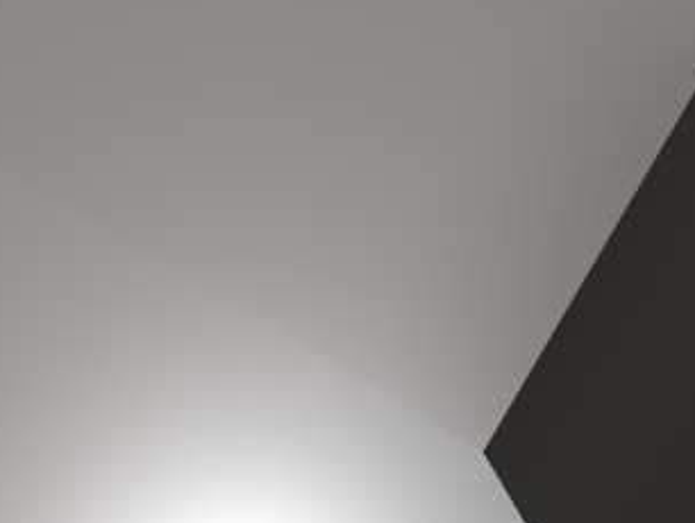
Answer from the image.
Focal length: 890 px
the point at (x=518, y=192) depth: 18.3 cm
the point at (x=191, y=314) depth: 18.1 cm
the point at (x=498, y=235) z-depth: 18.4 cm
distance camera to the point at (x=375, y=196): 18.0 cm
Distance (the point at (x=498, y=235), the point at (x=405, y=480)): 5.6 cm
